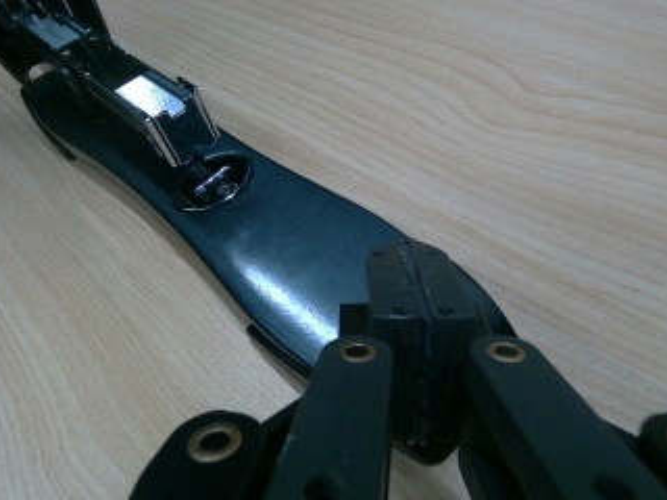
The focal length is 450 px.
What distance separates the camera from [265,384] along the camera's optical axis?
125mm

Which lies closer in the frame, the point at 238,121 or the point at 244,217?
the point at 244,217

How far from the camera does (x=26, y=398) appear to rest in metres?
0.137

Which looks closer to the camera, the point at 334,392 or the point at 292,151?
the point at 334,392

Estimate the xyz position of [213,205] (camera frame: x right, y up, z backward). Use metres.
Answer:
(-0.038, 0.014, -0.147)

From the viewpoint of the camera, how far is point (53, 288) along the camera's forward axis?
0.161 meters

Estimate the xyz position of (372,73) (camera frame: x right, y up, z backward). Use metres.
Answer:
(0.018, 0.080, -0.204)

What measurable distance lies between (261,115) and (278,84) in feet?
0.076

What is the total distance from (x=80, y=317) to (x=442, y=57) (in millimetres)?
178

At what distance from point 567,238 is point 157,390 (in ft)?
0.421

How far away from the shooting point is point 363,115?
0.615 feet

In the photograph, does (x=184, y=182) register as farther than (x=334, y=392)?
Yes

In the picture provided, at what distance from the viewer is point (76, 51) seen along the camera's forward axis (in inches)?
6.83

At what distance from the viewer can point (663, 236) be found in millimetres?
128

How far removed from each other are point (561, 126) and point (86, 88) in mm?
172

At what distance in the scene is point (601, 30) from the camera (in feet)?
0.636

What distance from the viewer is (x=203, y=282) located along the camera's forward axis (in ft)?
0.494

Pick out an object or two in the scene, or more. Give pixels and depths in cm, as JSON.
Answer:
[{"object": "anvil plate", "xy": [213, 180], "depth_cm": 15.2}, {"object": "metal staple channel", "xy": [157, 103], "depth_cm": 13.6}]
